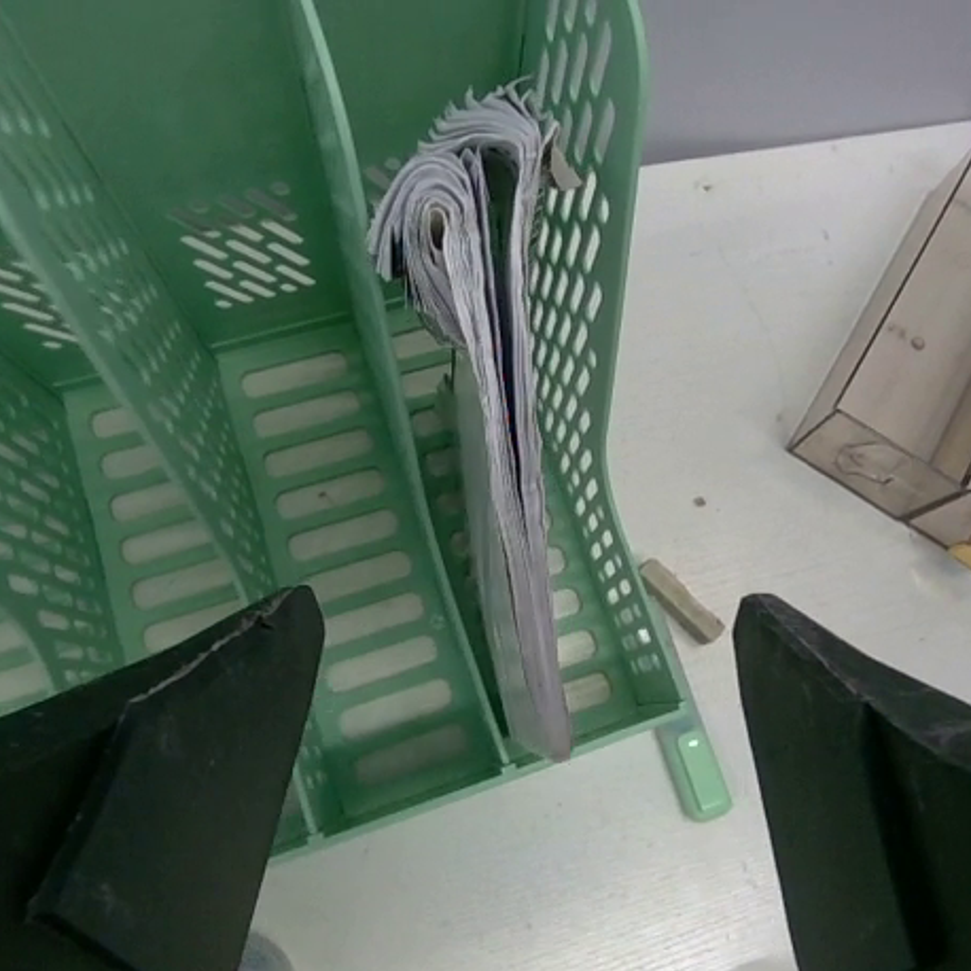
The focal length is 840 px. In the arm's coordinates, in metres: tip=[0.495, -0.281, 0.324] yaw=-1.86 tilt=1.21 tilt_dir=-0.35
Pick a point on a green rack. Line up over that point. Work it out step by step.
Green rack: pixel (153, 435)
Going straight down, the gripper lands at: (454, 724)
Gap right in the picture ≈ -0.108 m
Gap up in the picture ≈ 0.078 m
Picture right, in the arm's axes = (cos(yaw), sin(yaw)) = (cos(-1.86), sin(-1.86)) = (-0.285, -0.958)
Picture up, in the arm's axes = (-sin(yaw), cos(yaw)) = (0.958, -0.285)
Move = gap right × picture right + gap up × picture up = -0.108 × (-0.285, -0.958) + 0.078 × (0.958, -0.285) = (0.106, 0.081) m
New position = tip + move = (0.495, -0.281) + (0.106, 0.081) = (0.601, -0.200) m
Length of the move = √(0.106² + 0.081²) = 0.133 m
Lined up to begin with (within 0.02 m)? 0.133 ≥ 0.02, so no
